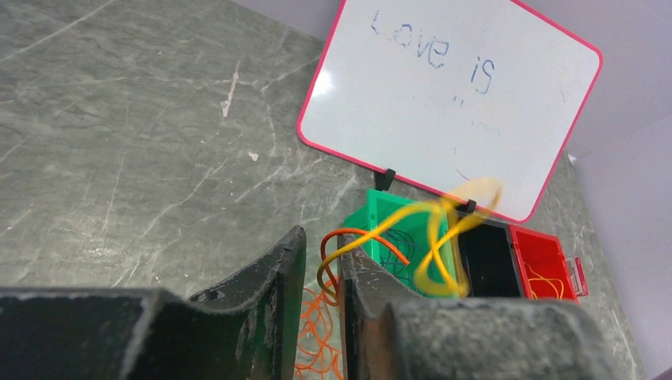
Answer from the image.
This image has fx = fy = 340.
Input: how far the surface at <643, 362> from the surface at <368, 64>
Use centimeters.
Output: 80 cm.
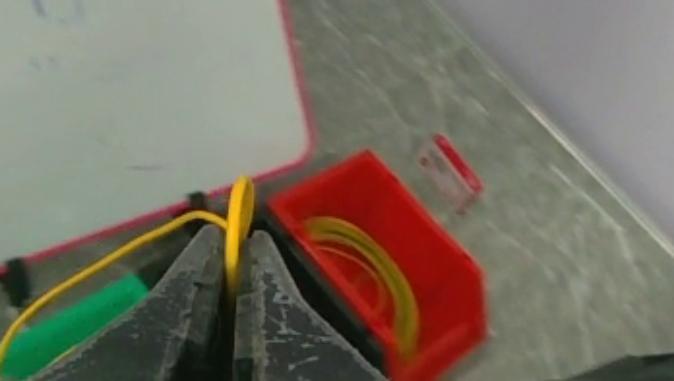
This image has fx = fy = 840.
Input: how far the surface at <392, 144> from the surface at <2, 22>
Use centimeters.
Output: 40 cm.
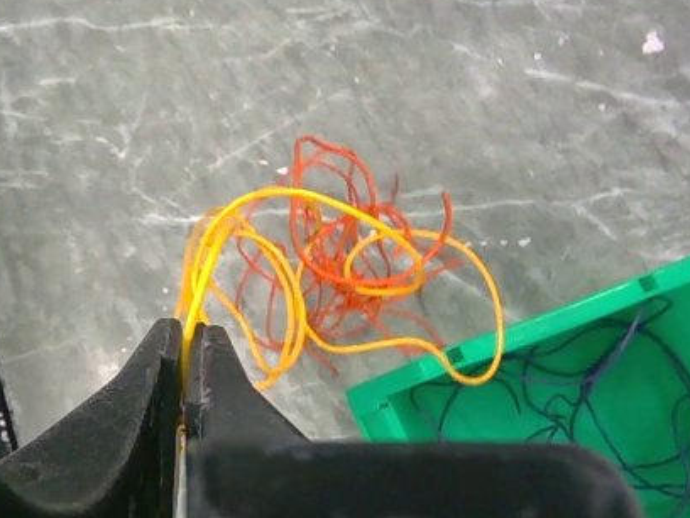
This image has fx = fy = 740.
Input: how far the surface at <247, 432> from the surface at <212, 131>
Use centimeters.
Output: 39 cm.
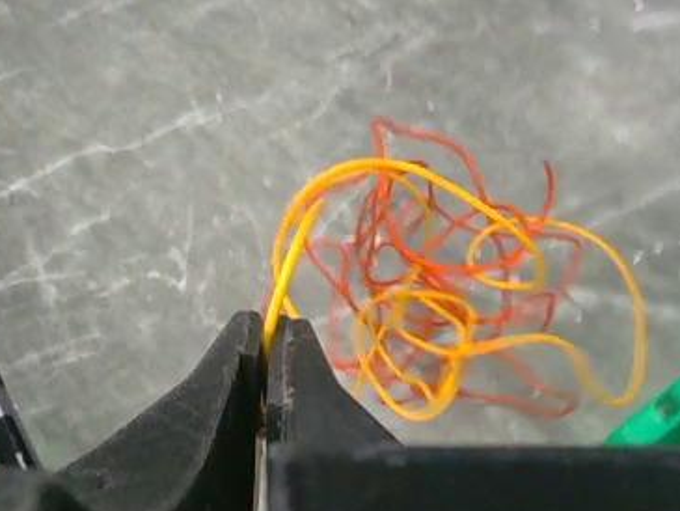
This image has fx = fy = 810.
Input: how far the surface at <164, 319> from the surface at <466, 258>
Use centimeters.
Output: 16 cm.
